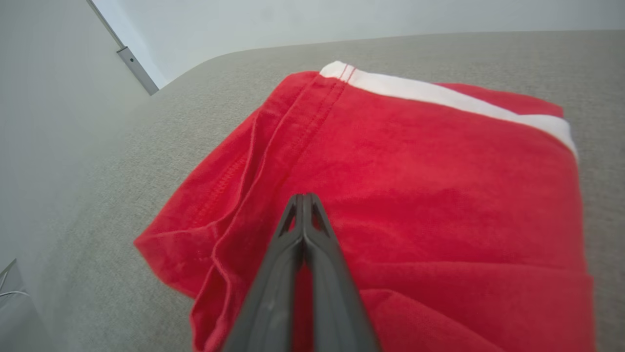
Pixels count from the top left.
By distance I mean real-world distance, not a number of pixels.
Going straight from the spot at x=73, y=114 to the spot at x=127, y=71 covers 23 centimetres.
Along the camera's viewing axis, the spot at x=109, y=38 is 72 centimetres out.
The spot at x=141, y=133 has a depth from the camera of 23 centimetres.
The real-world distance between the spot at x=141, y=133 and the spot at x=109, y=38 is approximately 78 centimetres.
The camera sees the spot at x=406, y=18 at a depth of 39 centimetres.
